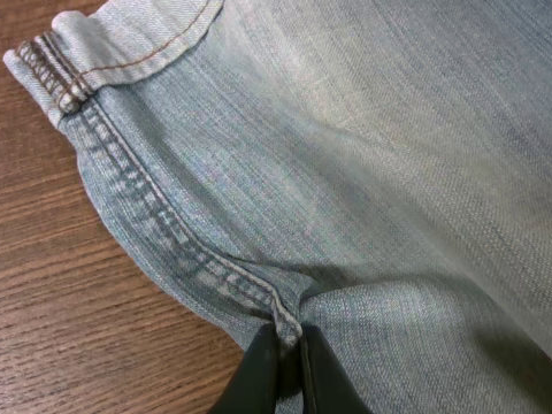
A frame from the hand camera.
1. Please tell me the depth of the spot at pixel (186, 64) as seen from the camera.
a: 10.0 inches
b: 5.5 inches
b
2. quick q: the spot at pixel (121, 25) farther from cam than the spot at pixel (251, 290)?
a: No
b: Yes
b
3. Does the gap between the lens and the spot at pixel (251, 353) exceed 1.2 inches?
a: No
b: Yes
b
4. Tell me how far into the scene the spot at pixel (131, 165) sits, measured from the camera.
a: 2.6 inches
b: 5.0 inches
b
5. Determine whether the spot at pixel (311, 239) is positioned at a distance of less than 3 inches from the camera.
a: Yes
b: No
b
